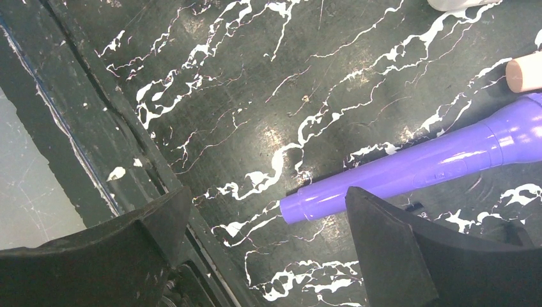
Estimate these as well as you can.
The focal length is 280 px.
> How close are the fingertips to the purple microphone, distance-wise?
Around 0.168 m, I'd say.
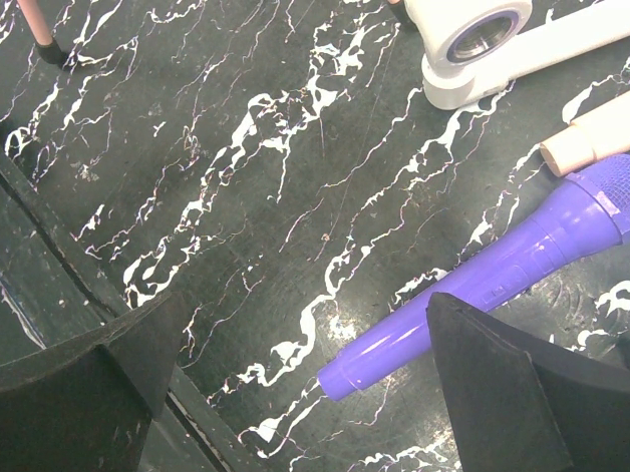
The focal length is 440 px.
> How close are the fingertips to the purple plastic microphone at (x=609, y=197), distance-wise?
Around 0.188 m, I'd say.
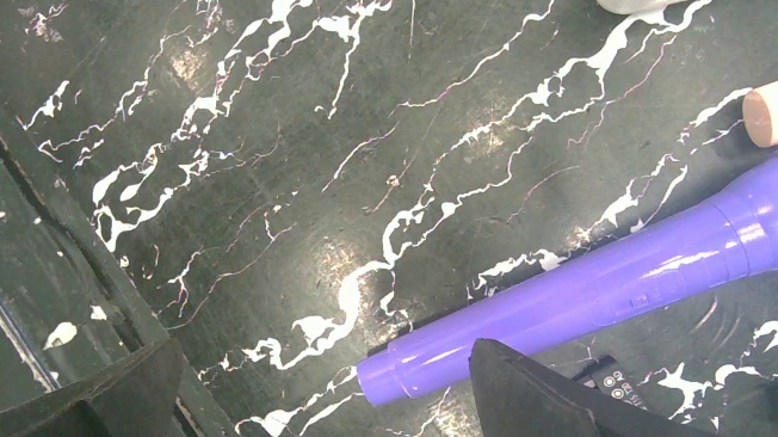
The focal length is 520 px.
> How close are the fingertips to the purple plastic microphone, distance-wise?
Around 0.179 m, I'd say.
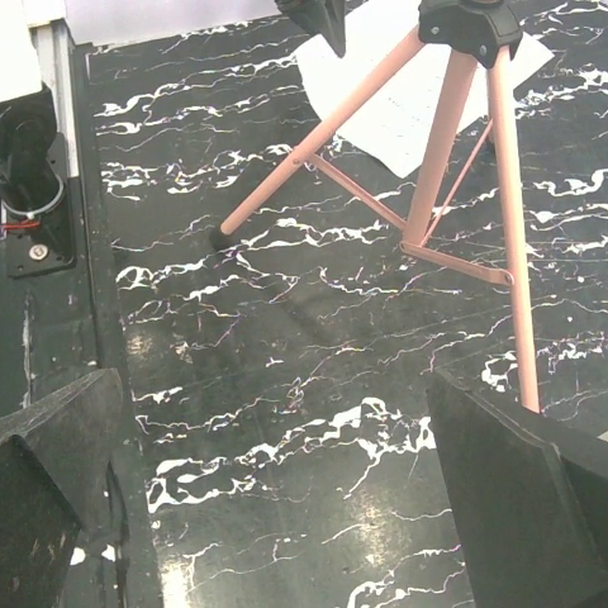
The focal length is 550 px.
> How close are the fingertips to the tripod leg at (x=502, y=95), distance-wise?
Around 0.263 m, I'd say.
